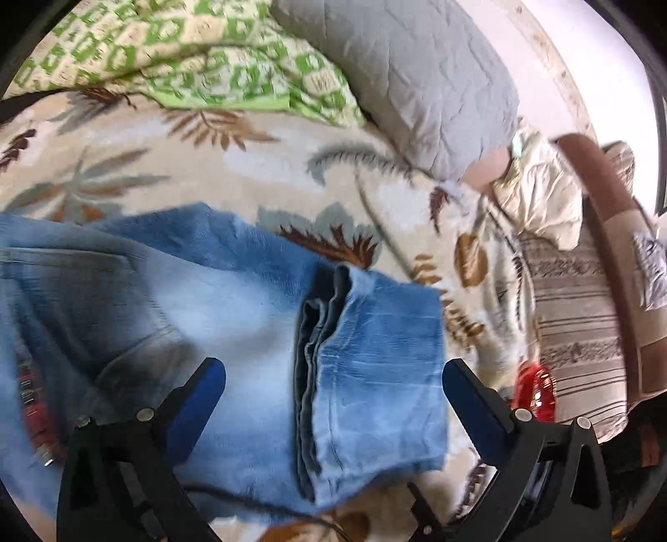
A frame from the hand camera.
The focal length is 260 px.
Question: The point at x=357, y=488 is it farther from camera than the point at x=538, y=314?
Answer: Nope.

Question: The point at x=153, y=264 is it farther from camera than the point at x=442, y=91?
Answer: Nope.

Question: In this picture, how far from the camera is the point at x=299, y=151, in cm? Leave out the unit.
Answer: 27.5

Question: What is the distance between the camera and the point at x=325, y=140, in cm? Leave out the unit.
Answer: 31.0

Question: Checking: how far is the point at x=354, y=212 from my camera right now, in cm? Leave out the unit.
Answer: 28.6

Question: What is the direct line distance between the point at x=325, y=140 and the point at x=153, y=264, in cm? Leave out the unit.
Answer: 28.6

